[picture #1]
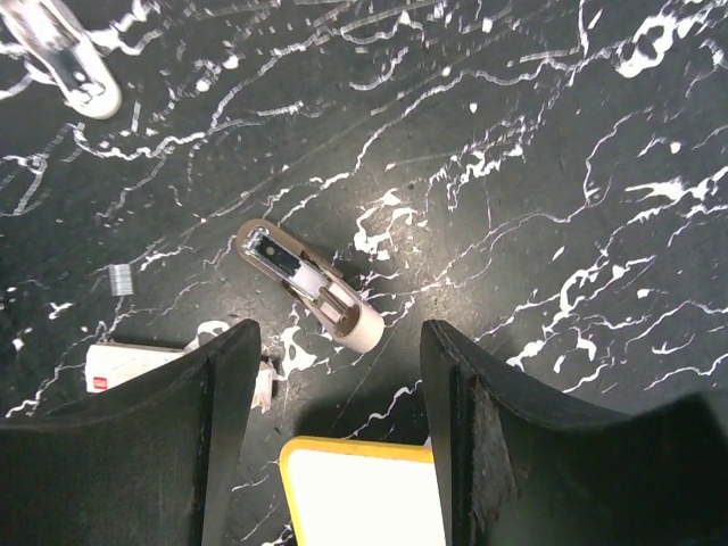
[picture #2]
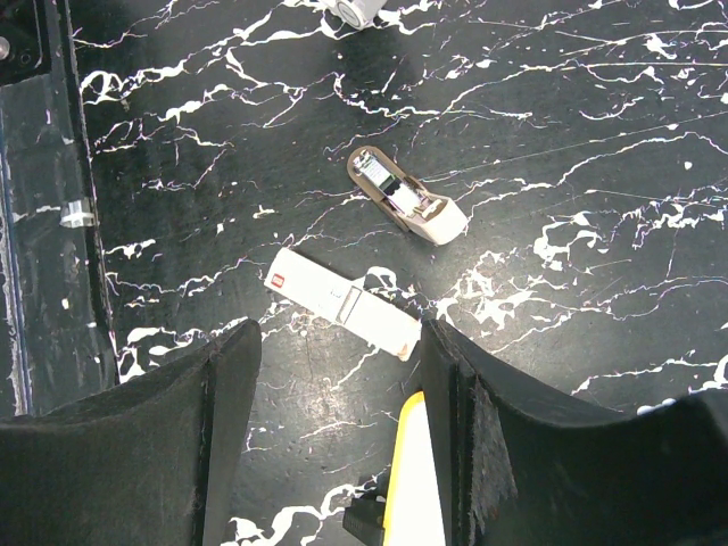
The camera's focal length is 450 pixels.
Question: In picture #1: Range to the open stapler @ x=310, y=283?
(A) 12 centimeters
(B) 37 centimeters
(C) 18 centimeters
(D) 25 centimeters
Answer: D

